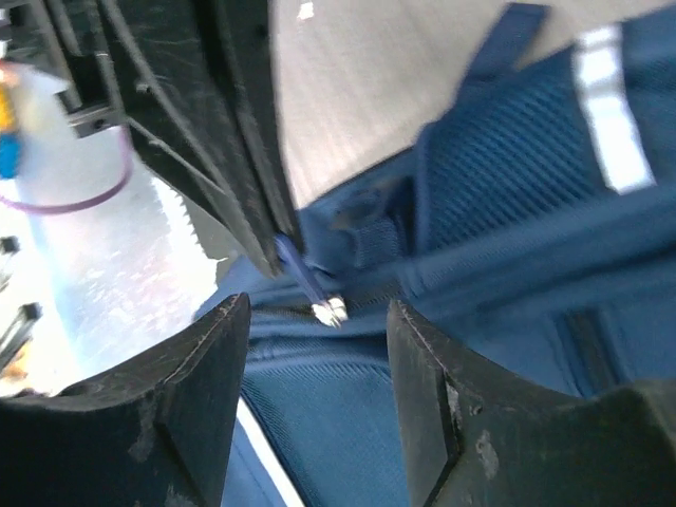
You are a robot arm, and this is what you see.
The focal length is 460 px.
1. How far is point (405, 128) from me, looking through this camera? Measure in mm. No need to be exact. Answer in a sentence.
Point (405, 128) is at a depth of 315 millimeters.
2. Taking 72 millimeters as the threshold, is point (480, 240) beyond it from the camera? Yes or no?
yes
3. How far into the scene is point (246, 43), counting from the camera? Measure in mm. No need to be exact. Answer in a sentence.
From the lens, point (246, 43) is about 140 millimeters away.
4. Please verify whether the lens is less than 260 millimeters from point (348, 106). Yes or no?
no
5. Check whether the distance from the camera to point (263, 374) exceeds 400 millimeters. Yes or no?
no
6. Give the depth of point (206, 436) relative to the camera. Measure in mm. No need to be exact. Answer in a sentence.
The distance between the lens and point (206, 436) is 95 millimeters.
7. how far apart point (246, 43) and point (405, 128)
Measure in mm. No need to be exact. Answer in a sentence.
The straight-line distance between point (246, 43) and point (405, 128) is 191 millimeters.
